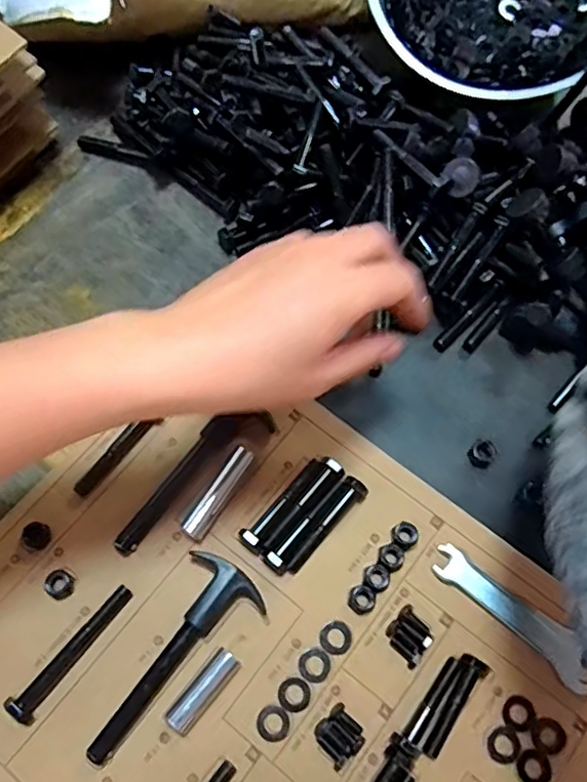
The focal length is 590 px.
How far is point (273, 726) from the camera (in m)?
0.341
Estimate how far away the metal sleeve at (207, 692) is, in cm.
34.3
